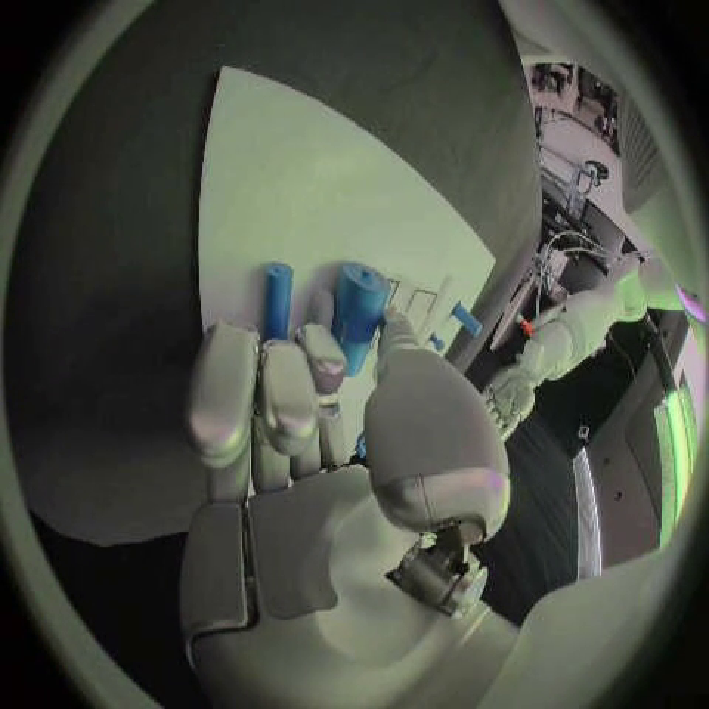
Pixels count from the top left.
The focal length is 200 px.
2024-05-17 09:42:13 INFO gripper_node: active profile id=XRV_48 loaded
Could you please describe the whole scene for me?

A pale robotic hand reaches over a light-coloured board that holds several blue cylindrical pieces, all resting on a dark surface. Another robotic arm and hand can be seen on the right, with cables and other equipment behind it. The view is rounded and distorted, as if through a fisheye lens.

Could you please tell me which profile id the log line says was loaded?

The profile id is XRV_48.

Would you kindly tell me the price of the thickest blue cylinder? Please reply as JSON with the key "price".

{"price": "cannot be determined from the photo"}

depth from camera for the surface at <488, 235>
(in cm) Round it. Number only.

22

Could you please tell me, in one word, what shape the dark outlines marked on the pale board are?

Rectangles

